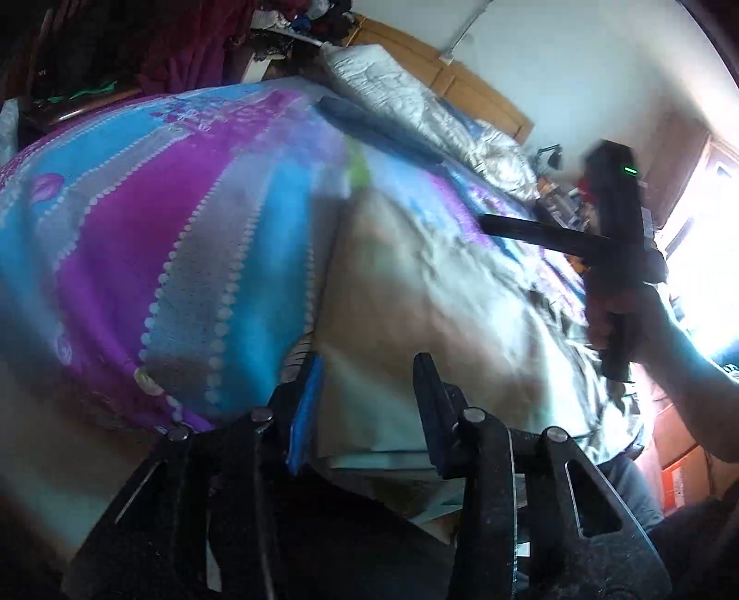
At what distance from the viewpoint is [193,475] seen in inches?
2.17

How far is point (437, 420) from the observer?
0.080m

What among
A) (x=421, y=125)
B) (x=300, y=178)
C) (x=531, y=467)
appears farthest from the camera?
(x=421, y=125)

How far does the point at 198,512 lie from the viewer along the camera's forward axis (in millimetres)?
49

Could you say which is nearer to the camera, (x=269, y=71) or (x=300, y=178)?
(x=300, y=178)

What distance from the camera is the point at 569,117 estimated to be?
149.8cm

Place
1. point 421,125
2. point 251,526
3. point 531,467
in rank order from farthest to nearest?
point 421,125 → point 531,467 → point 251,526

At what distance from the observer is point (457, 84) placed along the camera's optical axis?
1470 millimetres

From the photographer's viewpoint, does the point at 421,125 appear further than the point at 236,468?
Yes

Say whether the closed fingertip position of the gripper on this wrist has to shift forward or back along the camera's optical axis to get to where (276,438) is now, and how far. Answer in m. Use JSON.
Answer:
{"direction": "back", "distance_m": 0.062}

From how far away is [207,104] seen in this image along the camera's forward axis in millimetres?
362

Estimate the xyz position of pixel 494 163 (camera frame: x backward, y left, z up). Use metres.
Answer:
(-1.388, -0.724, 0.774)

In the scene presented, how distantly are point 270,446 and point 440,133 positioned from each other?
1514 mm

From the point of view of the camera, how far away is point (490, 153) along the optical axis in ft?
4.634

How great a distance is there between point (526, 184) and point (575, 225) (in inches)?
21.90

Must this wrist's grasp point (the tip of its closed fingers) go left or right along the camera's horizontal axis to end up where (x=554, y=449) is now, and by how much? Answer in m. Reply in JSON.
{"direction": "right", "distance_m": 0.052}

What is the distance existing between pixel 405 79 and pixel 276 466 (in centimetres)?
167.1

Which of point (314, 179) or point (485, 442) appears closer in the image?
point (485, 442)

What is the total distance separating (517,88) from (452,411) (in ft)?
7.687

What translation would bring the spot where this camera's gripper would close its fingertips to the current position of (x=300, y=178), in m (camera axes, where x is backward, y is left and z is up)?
(-0.169, 0.076, 0.172)

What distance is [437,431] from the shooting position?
7.8 centimetres

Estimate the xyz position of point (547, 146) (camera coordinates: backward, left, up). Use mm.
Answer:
(-1719, -1445, 1222)

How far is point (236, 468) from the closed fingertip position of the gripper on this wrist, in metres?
0.082

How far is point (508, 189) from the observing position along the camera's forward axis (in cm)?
142.4

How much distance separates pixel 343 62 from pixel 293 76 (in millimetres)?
256

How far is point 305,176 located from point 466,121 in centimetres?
145.2

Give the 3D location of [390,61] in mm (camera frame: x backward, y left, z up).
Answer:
(-1137, -120, 1275)
